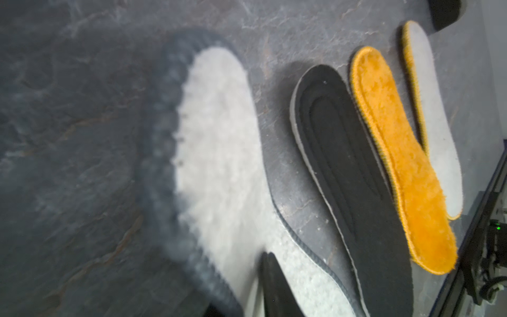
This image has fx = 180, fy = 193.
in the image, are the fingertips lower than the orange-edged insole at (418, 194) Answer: yes
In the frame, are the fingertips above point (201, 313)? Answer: yes
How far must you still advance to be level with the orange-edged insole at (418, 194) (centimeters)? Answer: 8
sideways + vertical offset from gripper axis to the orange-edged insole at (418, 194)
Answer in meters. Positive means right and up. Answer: [0.17, -0.02]
